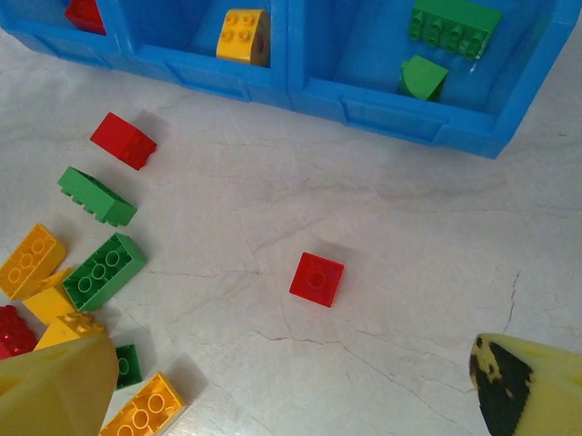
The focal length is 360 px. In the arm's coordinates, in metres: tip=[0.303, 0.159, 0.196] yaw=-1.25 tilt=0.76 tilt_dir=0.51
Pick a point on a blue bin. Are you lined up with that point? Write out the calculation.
Blue bin: at (391, 113)
Spot straight below the gripper: (336, 334)
Offset right in the picture ≈ 0.049 m
Offset up in the picture ≈ 0.146 m
Picture right, in the arm's axes = (cos(yaw), sin(yaw)) = (cos(-1.25), sin(-1.25)) = (0.315, -0.949)
Picture up, in the arm's axes = (-sin(yaw), cos(yaw)) = (0.949, 0.315)
Move = offset right × picture right + offset up × picture up = 0.049 × (0.315, -0.949) + 0.146 × (0.949, 0.315) = (0.154, -0.001) m
Goal = tip + move = (0.303, 0.159) + (0.154, -0.001) = (0.457, 0.158) m
Distance to move = √(0.154² + (-0.001)²) = 0.154 m
Lined up (within 0.02 m)? 0.154 ≥ 0.02, so no
